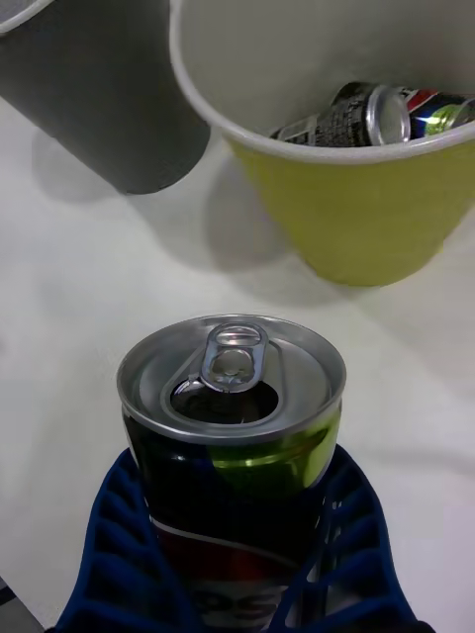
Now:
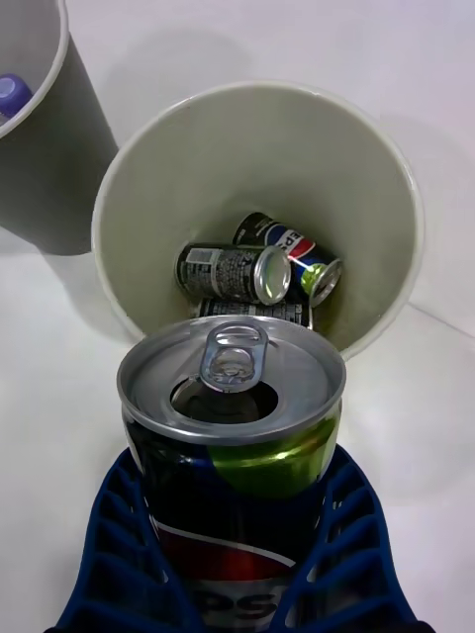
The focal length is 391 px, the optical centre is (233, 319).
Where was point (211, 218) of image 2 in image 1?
[301, 95]
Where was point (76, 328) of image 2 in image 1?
[162, 262]
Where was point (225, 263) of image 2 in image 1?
[325, 122]
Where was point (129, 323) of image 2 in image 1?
[223, 117]
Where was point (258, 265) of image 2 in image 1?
[371, 107]
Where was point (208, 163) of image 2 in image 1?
[296, 2]
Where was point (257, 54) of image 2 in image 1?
out of view
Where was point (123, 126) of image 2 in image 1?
hidden
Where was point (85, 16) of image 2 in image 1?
out of view
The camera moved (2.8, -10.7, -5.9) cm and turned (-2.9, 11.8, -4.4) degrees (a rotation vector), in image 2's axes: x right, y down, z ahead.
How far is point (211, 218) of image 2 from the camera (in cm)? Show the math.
Same point in image 1: (301, 95)
Lens distortion: small
Without the rotation = (301, 95) rotated by (2.9, -11.8, 4.4) degrees = (239, 75)
Disparity in y = 75 - 218 = -143 px
Pixels from centre = 75 - 319 = -244 px
Depth = (focal length * move down - pixels from centre * move ahead) / disparity = (391 * (-10.7) - (-244) * (-5.9)) / (-143) = (-4183.7 - 1439.6) / (-143) = -5623.3 / (-143) = 39.3 cm
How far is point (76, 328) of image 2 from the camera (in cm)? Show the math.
Same point in image 1: (162, 262)
Lens distortion: small
Without the rotation = (162, 262) rotated by (2.9, -11.8, 4.4) degrees = (79, 229)
Disparity in y = 229 - 328 = -99 px
Pixels from centre = 229 - 319 = -90 px
Depth = (focal length * move down - pixels from centre * move ahead) / disparity = (391 * (-10.7) - (-90) * (-5.9)) / (-99) = (-4183.7 - 531) / (-99) = -4714.7 / (-99) = 47.6 cm
